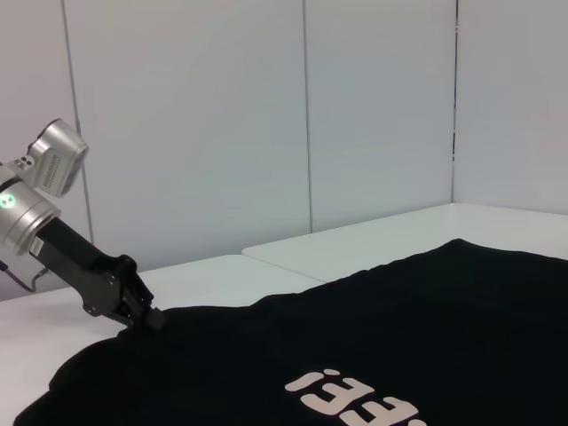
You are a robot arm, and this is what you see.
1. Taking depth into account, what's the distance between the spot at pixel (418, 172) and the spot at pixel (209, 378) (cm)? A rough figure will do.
84 centimeters
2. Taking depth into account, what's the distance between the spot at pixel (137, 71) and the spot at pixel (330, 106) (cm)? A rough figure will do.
37 centimeters
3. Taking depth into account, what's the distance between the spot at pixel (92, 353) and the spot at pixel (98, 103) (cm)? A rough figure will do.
45 centimeters
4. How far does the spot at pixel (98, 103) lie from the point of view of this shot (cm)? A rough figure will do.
82 centimeters
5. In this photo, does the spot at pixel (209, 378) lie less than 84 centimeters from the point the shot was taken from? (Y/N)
Y
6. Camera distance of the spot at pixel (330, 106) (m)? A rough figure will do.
1.03 meters
